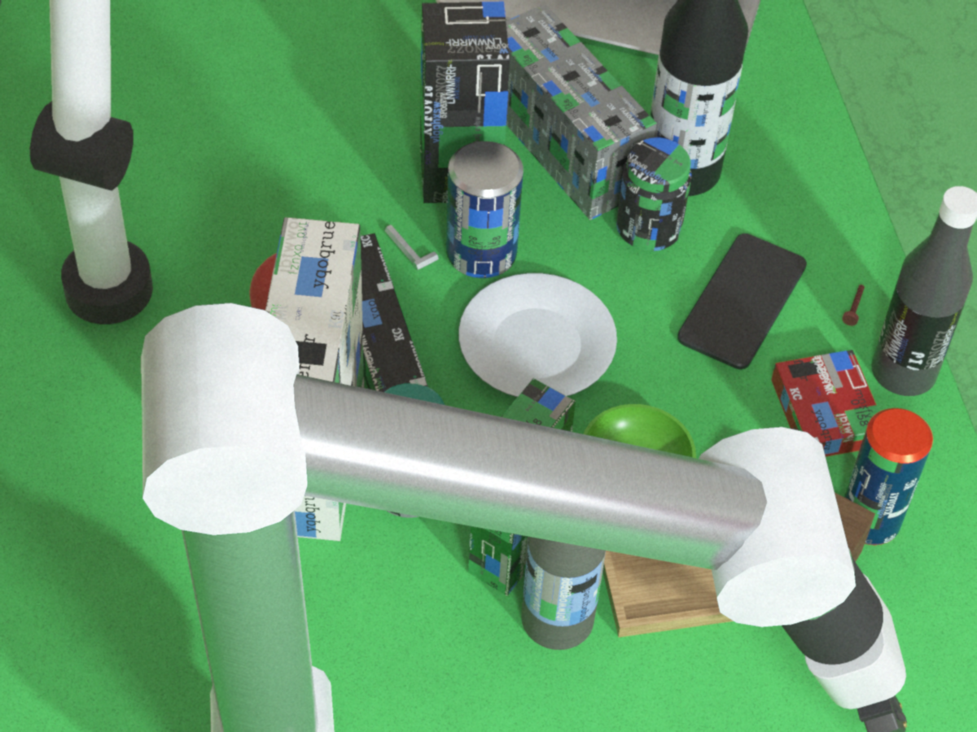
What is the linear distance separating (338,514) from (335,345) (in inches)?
7.31

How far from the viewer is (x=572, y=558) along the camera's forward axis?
1.518 metres

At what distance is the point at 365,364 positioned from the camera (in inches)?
69.41

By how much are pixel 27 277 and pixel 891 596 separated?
0.820m

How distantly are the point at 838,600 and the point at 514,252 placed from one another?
2.147 ft

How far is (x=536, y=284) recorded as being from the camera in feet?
6.031

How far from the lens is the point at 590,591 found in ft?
5.152

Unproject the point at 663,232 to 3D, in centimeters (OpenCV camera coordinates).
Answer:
(16.1, -12.3, 185.7)

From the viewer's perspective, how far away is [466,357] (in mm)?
1783

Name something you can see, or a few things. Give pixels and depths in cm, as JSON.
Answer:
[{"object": "plate", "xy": [537, 334], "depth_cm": 181.6}]

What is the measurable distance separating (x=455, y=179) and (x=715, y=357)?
28.3cm

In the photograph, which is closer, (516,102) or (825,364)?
(825,364)

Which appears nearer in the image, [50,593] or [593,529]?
[593,529]

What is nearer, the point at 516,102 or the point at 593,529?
the point at 593,529

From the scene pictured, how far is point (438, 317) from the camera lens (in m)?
1.828

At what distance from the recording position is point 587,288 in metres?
1.855

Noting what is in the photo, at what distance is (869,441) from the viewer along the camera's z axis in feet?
5.269

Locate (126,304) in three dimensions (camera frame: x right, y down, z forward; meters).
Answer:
(-0.322, -0.055, 1.792)
